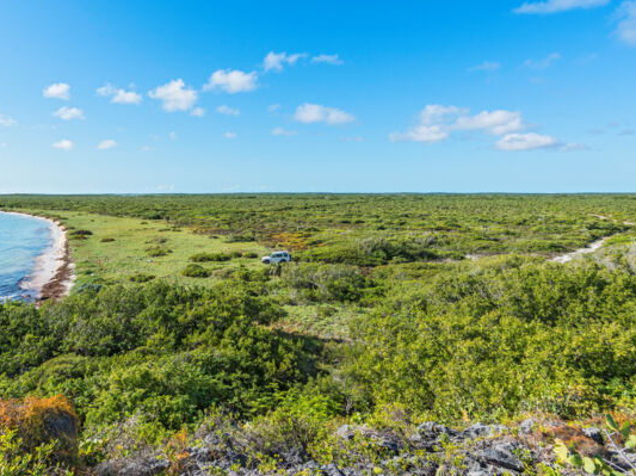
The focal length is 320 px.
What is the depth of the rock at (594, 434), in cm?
481.6
